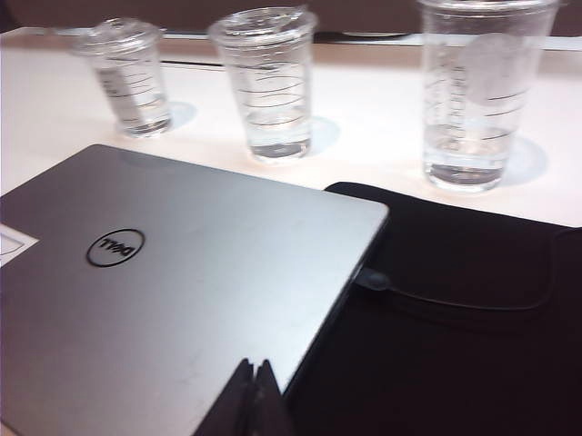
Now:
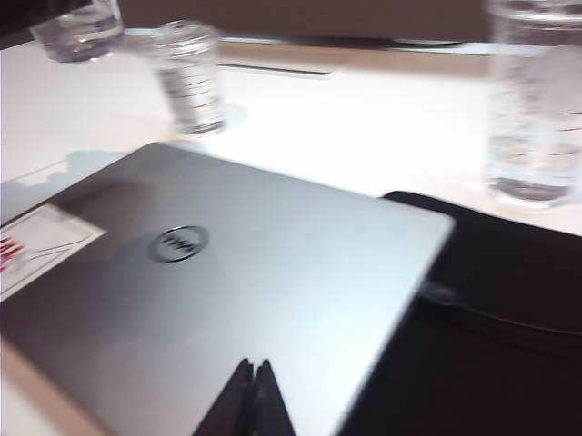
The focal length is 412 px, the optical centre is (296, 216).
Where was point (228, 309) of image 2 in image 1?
[165, 311]
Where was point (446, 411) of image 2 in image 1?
[380, 395]
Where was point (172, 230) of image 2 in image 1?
[108, 234]
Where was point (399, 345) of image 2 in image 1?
[337, 334]
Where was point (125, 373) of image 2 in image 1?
[55, 384]
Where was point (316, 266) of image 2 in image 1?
[255, 261]
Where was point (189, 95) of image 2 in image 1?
[131, 94]
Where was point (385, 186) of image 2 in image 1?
[330, 178]
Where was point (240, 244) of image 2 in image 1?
[180, 244]
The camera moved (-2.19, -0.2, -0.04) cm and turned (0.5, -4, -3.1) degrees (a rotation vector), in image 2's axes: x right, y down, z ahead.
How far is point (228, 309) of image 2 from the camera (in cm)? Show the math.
In image 1: (165, 311)
Lens distortion: small
With the camera's turn undone = (165, 311) rotated by (-0.5, 4, 3.1) degrees = (191, 307)
Disparity in x = 191 − 228 = -37 px
Pixels from centre = 191 − 296 = -105 px
Depth = (focal length × move right − pixels from centre × move ahead) / disparity = (412 × (-2.19) − (-105) × (-0.04)) / (-37) = (-902.28 − 4.2) / (-37) = -906.48 / (-37) = 24.5 cm
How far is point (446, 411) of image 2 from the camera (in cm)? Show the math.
In image 1: (380, 395)
Lens distortion: small
With the camera's turn undone = (380, 395) rotated by (-0.5, 4, 3.1) degrees = (401, 407)
Disparity in x = 401 − 446 = -45 px
Pixels from centre = 401 − 296 = 105 px
Depth = (focal length × move right − pixels from centre × move ahead) / disparity = (412 × (-2.19) − 105 × (-0.04)) / (-45) = (-902.28 − (-4.2)) / (-45) = -898.08 / (-45) = 20.0 cm
